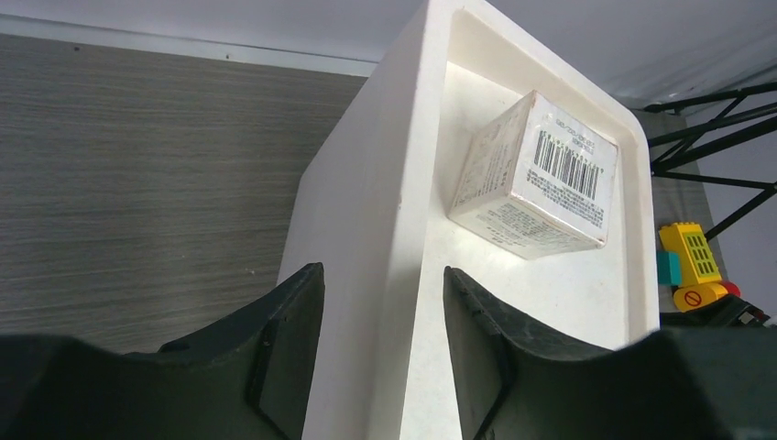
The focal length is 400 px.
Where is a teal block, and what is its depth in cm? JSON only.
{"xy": [667, 258], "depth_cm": 62.0}
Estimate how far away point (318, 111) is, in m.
0.447
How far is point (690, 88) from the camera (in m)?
0.731
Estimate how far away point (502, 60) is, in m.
0.218
